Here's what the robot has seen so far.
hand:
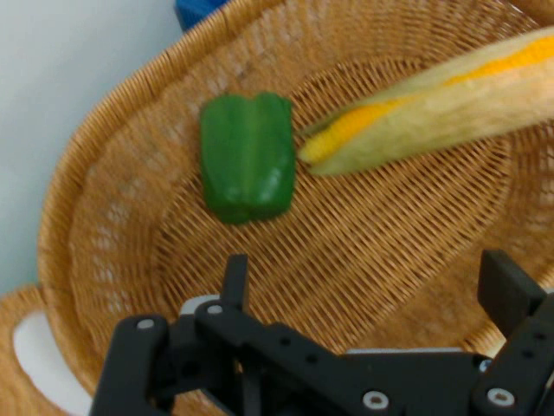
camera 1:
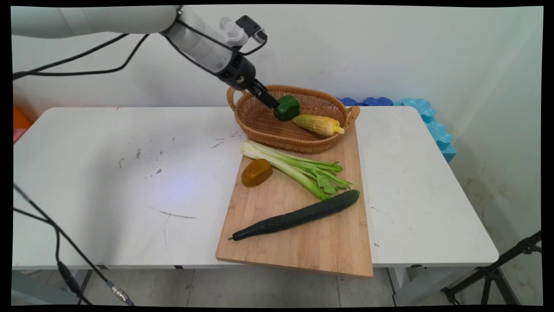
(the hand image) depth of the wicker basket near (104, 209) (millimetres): 345
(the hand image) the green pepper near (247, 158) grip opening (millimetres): 58
